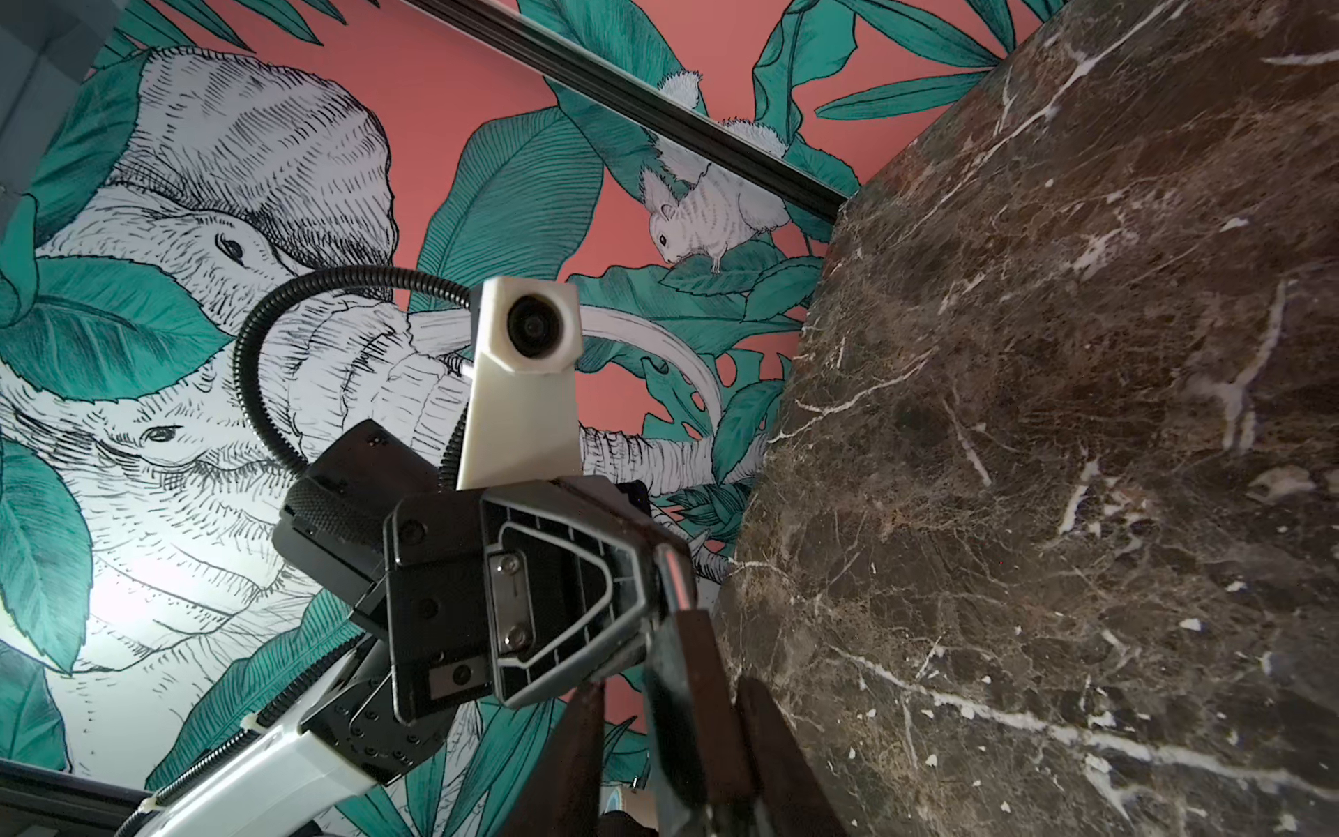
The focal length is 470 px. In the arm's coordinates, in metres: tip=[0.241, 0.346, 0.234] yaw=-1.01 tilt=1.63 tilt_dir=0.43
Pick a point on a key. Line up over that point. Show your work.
Key: pixel (675, 579)
Spot straight below the gripper: (659, 702)
Error right in the image ≈ 0.017 m
Error up in the image ≈ 0.013 m
Image right, in the arm's axes = (cos(yaw), sin(yaw)) = (cos(-1.01), sin(-1.01)) = (0.532, -0.847)
Image up, in the arm's axes = (-sin(yaw), cos(yaw)) = (0.847, 0.532)
Move = error right × image right + error up × image up = 0.017 × (0.532, -0.847) + 0.013 × (0.847, 0.532) = (0.020, -0.007) m
New position = tip + move = (0.241, 0.346) + (0.020, -0.007) = (0.261, 0.339) m
Length of the move = √(0.020² + (-0.007)²) = 0.021 m
Lined up already (within 0.02 m)? 0.021 ≥ 0.02, so no
